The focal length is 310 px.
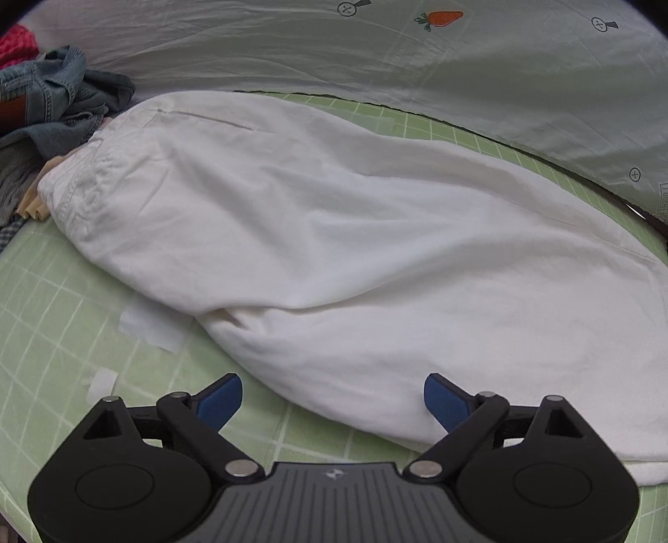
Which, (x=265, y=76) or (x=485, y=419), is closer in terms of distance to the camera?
(x=485, y=419)

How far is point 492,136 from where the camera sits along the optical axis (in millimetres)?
425

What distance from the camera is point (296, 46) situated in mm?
345

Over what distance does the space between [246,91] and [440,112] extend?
0.313 meters

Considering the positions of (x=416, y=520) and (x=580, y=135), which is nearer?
(x=416, y=520)

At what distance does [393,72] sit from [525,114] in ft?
0.735

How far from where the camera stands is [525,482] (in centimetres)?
5.1

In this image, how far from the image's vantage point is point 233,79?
1.261 ft

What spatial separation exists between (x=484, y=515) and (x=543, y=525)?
12mm

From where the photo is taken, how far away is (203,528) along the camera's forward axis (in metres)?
0.043

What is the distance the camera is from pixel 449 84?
36.9 centimetres

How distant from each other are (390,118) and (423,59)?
0.383 ft

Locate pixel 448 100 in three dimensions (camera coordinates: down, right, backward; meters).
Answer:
(-0.328, 0.176, -0.393)

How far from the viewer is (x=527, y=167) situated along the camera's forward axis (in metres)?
0.427

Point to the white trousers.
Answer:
(355, 234)

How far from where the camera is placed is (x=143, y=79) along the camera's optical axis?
35.2 cm

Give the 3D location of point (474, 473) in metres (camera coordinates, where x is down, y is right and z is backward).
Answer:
(0.035, 0.030, -0.057)

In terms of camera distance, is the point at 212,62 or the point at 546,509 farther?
the point at 212,62
